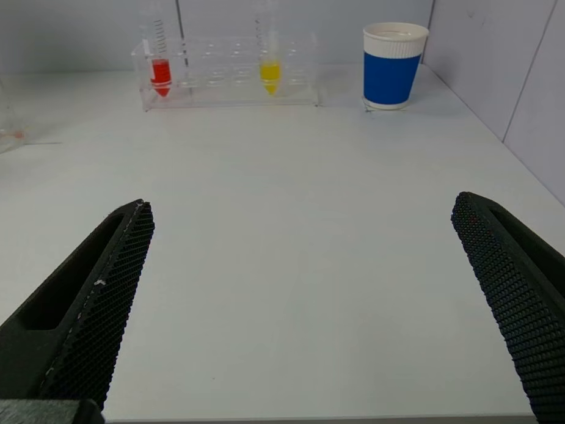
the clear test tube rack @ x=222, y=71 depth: 61.0 cm.
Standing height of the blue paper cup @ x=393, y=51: 9.2 cm.
